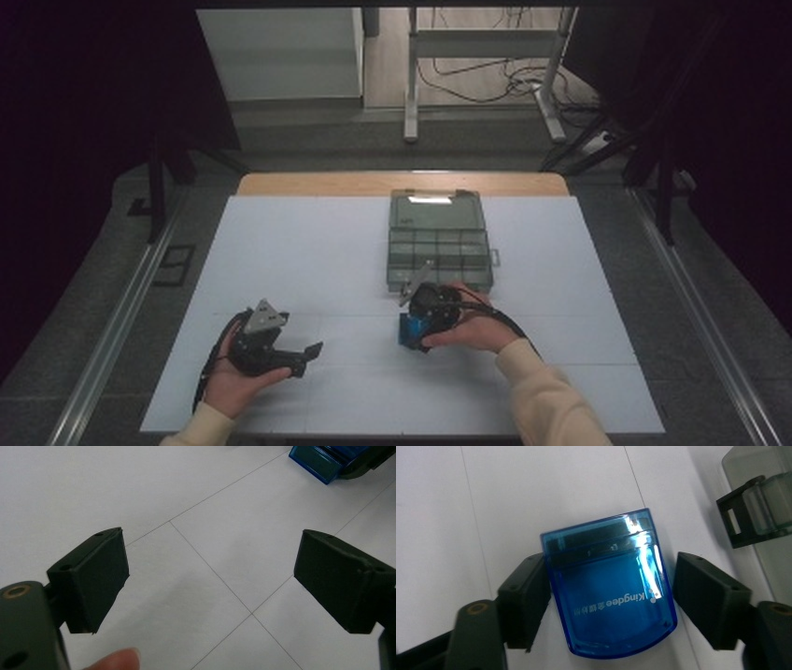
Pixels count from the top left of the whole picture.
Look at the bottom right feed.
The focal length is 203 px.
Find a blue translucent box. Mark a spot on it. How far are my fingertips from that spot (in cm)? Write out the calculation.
Where the fingertips would meet: at (609, 573), depth ≈ 11.2 cm
Blue translucent box: at (609, 586), depth ≈ 8.5 cm
Forward = object depth - fingertip depth = 8.5 - 11.2 = -2.7 cm
Right of the fingertips ≈ -0.2 cm
Down from the fingertips ≈ 0.3 cm
Distance = √(forward² + right² + down²) = √((-2.7)² + (-0.2)² + 0.3²) = 2.7 cm
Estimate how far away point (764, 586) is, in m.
0.10
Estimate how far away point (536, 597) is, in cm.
7.3
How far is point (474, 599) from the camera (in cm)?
10.8
